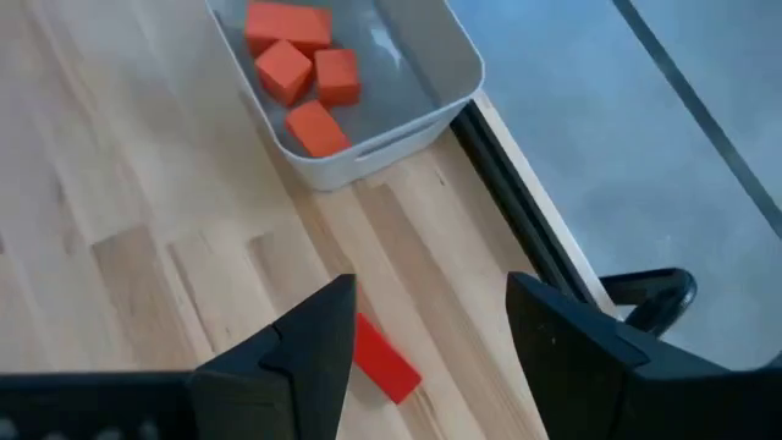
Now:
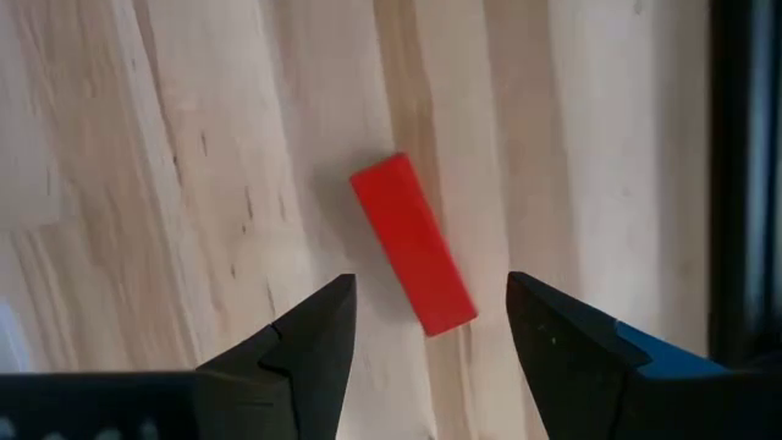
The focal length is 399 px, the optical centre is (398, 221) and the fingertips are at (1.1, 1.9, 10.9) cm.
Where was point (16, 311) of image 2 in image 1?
out of view
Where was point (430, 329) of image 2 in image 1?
[396, 398]
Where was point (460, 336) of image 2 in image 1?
[421, 400]
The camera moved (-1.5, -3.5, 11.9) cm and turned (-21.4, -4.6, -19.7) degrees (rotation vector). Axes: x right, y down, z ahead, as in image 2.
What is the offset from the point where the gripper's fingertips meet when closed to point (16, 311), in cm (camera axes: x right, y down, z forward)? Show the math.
Same point in image 1: out of view, so can't triangulate
Estimated depth: about 16.8 cm
Right of the camera: about -16.3 cm
Down from the camera: about 3.8 cm
From the fingertips = (right, down, depth) - fingertips = (-16.3, 3.8, 16.8) - (1.1, 1.9, 10.9) = (-17.4, 1.9, 5.9) cm
Is that point where the fingertips would close? no
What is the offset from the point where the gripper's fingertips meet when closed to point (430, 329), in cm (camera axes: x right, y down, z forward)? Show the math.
Same point in image 1: (396, 398)
Lens distortion: small
Without the rotation = (396, 398) rotated by (21.4, 4.6, 19.7) degrees = (396, 236)
Parallax in y = 236 - 329 = -93 px
Pixels from centre = 236 - 221 = 15 px
Depth = (focal length * move down - pixels from centre * move ahead) / parallax = (399 * (-3.5) - 15 * 11.9) / (-93) = (-1396.5 - 178.5) / (-93) = -1575 / (-93) = 16.9 cm
Right of the camera = (x - centre x) * depth / focal length = (430 - 398) * 16.9 / 399 = 1.4 cm
Down from the camera = (y - centre y) * depth / focal length = (329 - 221) * 16.9 / 399 = 4.6 cm
From the fingertips = (right, down, depth) - fingertips = (1.4, 4.6, 16.9) - (1.1, 1.9, 10.9) = (0.3, 2.7, 6.0) cm
Is that point where the fingertips would close? no
